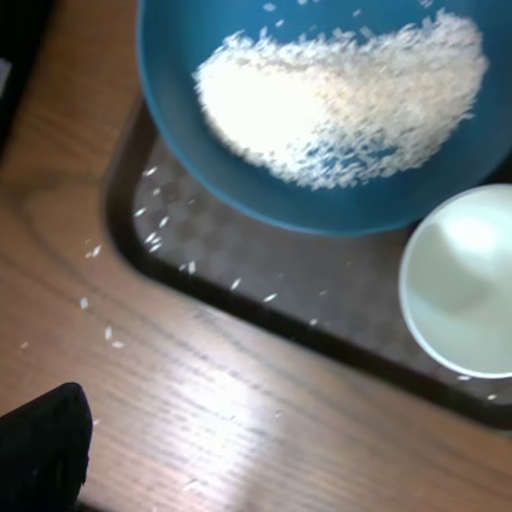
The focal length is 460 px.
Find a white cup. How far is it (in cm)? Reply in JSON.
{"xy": [499, 278], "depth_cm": 25.6}
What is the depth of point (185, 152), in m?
0.230
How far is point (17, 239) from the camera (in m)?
0.288
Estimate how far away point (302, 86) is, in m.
0.264
